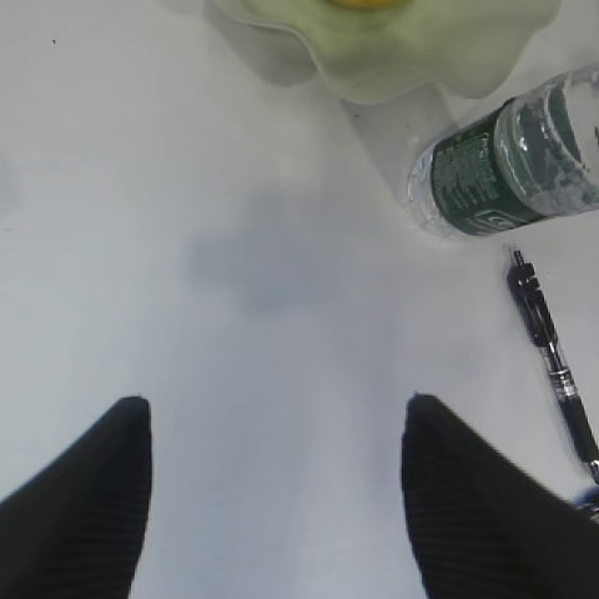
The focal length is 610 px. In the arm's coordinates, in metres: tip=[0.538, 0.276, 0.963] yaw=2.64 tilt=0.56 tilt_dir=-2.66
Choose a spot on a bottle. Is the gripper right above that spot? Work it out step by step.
Bottle: at (573, 146)
Spot straight below the gripper: (145, 379)
Offset right in the picture ≈ 0.154 m
Offset up in the picture ≈ 0.097 m
Picture right, in the arm's axes = (cos(yaw), sin(yaw)) = (cos(2.64), sin(2.64)) = (-0.877, 0.481)
Picture up, in the arm's axes = (-sin(yaw), cos(yaw)) = (-0.481, -0.877)
Move = offset right · picture right + offset up · picture up = 0.154 · (-0.877, 0.481) + 0.097 · (-0.481, -0.877) = (-0.182, -0.011) m
Target = tip + move = (0.538, 0.276) + (-0.182, -0.011) = (0.356, 0.265) m
Distance to move = √((-0.182)² + (-0.011)²) = 0.182 m
Lined up (within 0.02 m)? 0.182 ≥ 0.02, so no
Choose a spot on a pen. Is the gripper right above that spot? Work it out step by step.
Pen: at (523, 283)
Spot straight below the gripper: (145, 379)
Offset right in the picture ≈ 0.220 m
Offset up in the picture ≈ 0.052 m
Picture right, in the arm's axes = (cos(yaw), sin(yaw)) = (cos(2.64), sin(2.64)) = (-0.877, 0.481)
Picture up, in the arm's axes = (-sin(yaw), cos(yaw)) = (-0.481, -0.877)
Move = offset right · picture right + offset up · picture up = 0.220 · (-0.877, 0.481) + 0.052 · (-0.481, -0.877) = (-0.218, 0.060) m
Target = tip + move = (0.538, 0.276) + (-0.218, 0.060) = (0.320, 0.336) m
Distance to move = √((-0.218)² + 0.060²) = 0.226 m
Lined up (within 0.02 m)? 0.226 ≥ 0.02, so no
